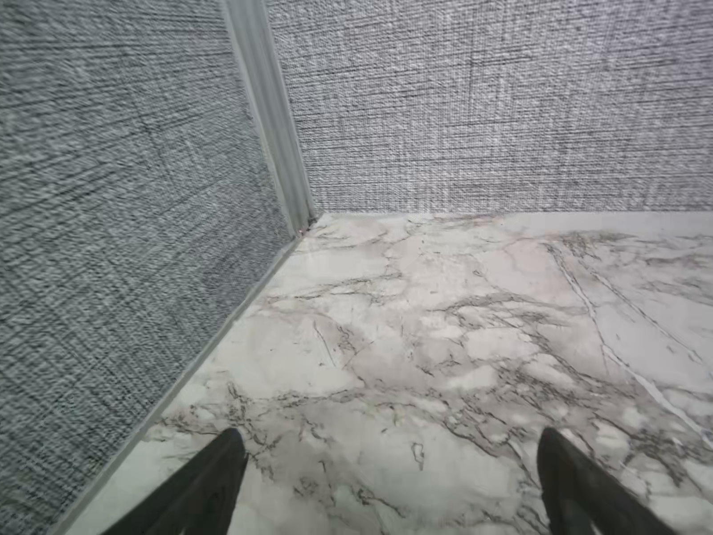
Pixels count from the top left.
Does the spot at pixel <45, 55> or the spot at pixel <531, 158> sit farther from the camera?
(a) the spot at pixel <45, 55> (b) the spot at pixel <531, 158>
b
What depth does the camera see the spot at pixel <82, 422> at?
(a) 27.3 centimeters (b) 60.0 centimeters
a
How much distance lies between the spot at pixel <139, 129> and the spot at pixel <82, 422>, point to point?
(a) 54.7 centimeters (b) 118.7 centimeters (c) 11.6 centimeters (d) 25.3 centimeters
d
The spot at pixel <139, 129> vs the spot at pixel <651, 335>, which is nearer the lens?
(a) the spot at pixel <139, 129> (b) the spot at pixel <651, 335>
b
Give me the range from the camera to the spot at pixel <394, 405>.
(a) 22.4 centimeters (b) 43.5 centimeters (c) 11.5 centimeters (d) 84.7 centimeters
a
Work out how far the spot at pixel <452, 410> is from the camera's viewpoint.
(a) 21.1 centimeters (b) 45.1 centimeters
a
